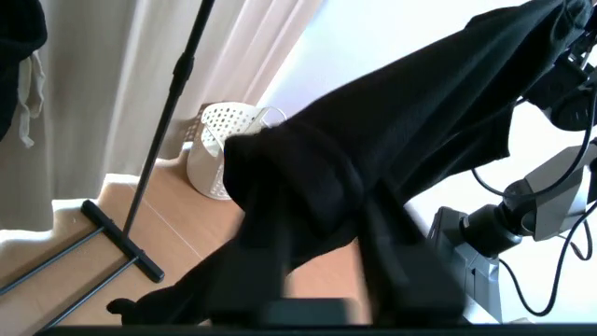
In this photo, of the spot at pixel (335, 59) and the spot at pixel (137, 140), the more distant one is the spot at pixel (335, 59).
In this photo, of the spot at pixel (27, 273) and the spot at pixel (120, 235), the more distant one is the spot at pixel (120, 235).
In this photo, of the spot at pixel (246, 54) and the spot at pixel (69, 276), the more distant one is the spot at pixel (246, 54).
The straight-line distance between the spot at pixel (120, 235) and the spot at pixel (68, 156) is thirty-six centimetres.
